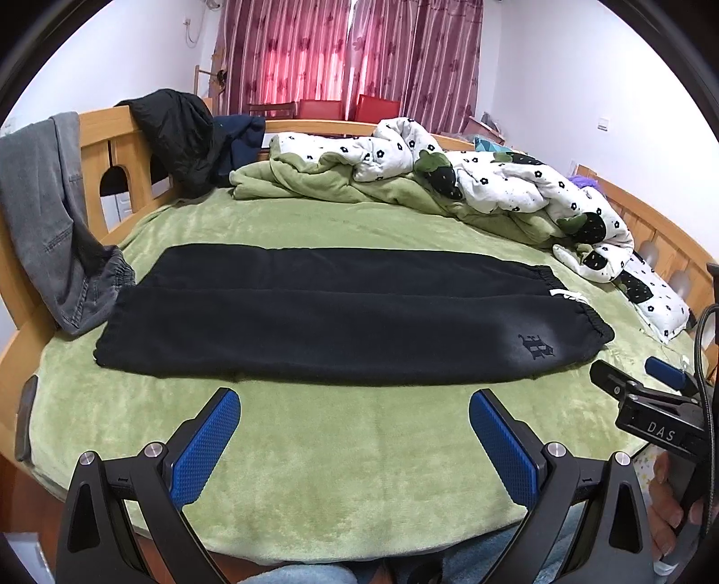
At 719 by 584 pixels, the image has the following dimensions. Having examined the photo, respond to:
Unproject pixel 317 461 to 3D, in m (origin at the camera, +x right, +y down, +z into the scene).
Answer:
(-0.037, 0.145, 0.239)

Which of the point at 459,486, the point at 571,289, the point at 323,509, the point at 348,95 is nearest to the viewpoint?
the point at 323,509

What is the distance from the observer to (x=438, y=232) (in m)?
0.721

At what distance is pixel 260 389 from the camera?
0.293m

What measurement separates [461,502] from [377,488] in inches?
3.47

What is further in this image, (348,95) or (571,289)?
(348,95)

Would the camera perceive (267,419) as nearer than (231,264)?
Yes

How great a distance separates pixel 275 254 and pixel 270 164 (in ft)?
1.567

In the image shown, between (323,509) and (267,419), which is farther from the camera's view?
(267,419)

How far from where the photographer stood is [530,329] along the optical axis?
0.393m

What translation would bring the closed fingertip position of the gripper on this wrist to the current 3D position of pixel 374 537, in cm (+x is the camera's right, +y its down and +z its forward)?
(1.8, 16.8, 5.5)

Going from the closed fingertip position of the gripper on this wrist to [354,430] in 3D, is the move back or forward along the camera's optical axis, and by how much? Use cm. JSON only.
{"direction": "forward", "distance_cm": 13.8}

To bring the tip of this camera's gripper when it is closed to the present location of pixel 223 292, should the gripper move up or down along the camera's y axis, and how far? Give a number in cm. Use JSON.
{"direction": "up", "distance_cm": 6.3}

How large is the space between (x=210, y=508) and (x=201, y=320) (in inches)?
9.56

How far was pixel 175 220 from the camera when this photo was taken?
0.650 m

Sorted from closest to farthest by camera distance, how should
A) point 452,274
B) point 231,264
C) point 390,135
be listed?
point 231,264 → point 452,274 → point 390,135

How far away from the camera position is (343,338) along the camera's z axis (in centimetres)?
34.7

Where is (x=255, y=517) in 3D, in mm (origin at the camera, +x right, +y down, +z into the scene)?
(-89, 185, 185)

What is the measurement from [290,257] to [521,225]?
741 mm

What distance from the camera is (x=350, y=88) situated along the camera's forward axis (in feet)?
5.724

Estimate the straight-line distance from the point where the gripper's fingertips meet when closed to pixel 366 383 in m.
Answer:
0.193

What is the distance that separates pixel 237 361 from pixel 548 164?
6.929 feet

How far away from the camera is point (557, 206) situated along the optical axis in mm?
668

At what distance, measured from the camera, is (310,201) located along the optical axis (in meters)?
0.806

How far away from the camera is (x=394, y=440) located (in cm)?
26.5

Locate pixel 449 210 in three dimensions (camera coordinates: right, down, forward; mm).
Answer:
(308, -329, 825)

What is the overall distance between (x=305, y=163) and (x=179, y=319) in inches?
25.99
